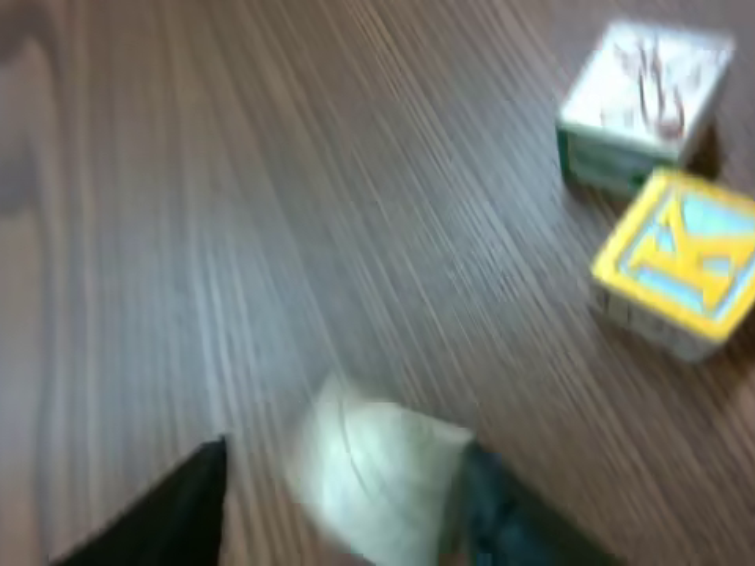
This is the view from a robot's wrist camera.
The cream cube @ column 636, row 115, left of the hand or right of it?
Right, I think.
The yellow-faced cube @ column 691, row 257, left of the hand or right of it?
Right, I think.
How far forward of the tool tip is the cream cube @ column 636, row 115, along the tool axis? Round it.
Roughly 5 cm.
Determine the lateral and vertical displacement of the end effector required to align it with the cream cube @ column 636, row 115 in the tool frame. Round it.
The alignment correction needed for the cream cube @ column 636, row 115 in the end effector's frame is 7 cm to the right and 6 cm up.
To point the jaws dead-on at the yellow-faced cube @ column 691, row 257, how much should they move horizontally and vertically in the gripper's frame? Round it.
The gripper should go 7 cm to the right and 3 cm up.
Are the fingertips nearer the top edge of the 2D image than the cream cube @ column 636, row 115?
No.
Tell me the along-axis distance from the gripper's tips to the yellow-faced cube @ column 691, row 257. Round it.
The yellow-faced cube @ column 691, row 257: 3 cm.
